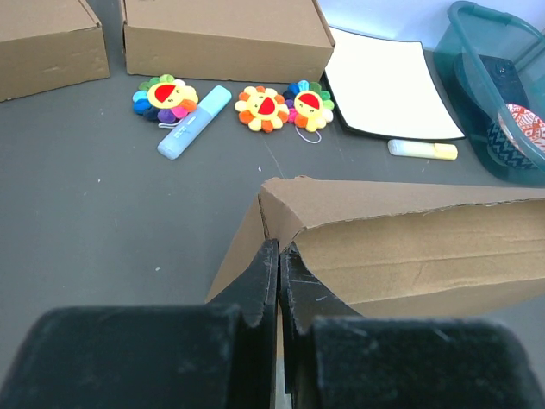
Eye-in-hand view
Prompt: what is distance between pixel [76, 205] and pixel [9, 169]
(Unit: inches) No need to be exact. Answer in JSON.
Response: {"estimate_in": 3}

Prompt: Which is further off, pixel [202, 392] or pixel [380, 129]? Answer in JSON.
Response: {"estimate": "pixel [380, 129]"}

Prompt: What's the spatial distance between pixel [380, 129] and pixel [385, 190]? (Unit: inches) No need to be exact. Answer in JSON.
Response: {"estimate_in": 13}

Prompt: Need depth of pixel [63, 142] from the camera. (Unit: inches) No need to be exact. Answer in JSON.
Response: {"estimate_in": 13}

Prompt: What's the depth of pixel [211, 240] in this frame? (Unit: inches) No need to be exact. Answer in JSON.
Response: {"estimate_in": 13}

